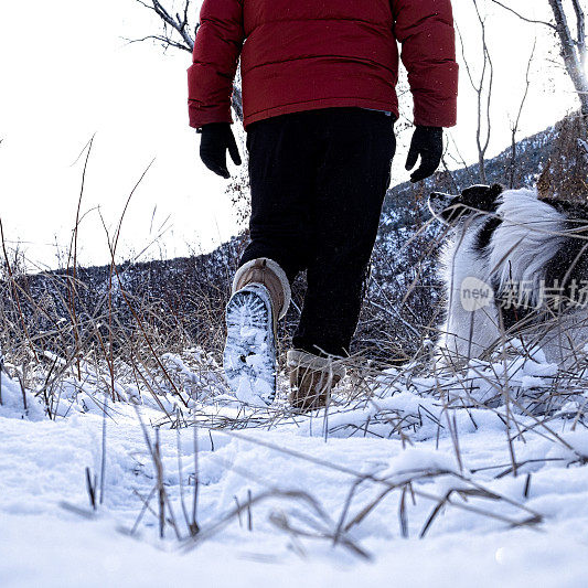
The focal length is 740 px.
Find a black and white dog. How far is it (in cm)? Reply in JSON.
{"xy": [525, 273], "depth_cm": 219.5}
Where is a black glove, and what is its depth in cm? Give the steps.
Location: (425, 152)
Endpoints: (417, 181), (430, 127)
Apparent span = √((430 − 417)² + (181 − 127)²) = 56 px
True span ≈ 16.1 cm
Distance = focal length × true span ÷ apparent span = 740 × 16.1 ÷ 56 = 212.8 cm
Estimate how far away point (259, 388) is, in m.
1.85
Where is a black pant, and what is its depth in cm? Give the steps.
Location: (321, 210)
Endpoints: (319, 110), (321, 353)
Apparent span = √((321 − 319)² + (353 − 110)²) = 243 px
True span ≈ 66.6 cm
Distance = focal length × true span ÷ apparent span = 740 × 66.6 ÷ 243 = 202.8 cm
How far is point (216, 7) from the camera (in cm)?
211.3
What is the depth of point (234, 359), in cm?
187.2
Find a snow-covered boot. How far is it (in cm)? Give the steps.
Location: (255, 330)
Endpoints: (247, 403), (262, 257)
Apparent span = √((262 − 247)² + (403 − 257)²) = 147 px
True span ≈ 36.9 cm
Distance = focal length × true span ÷ apparent span = 740 × 36.9 ÷ 147 = 185.8 cm
